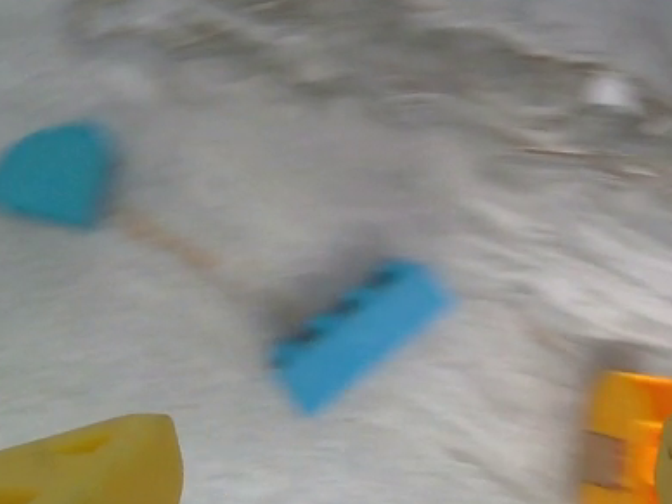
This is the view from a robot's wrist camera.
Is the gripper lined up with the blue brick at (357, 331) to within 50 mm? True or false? False
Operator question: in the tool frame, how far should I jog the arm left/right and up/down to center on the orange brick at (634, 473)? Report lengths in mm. Right by 77 mm, then down by 119 mm
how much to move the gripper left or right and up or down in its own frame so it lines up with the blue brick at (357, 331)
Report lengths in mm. Left by 20 mm, then down by 66 mm
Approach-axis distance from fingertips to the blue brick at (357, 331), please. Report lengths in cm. About 11.6 cm
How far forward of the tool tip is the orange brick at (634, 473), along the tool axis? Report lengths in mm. About 105 mm
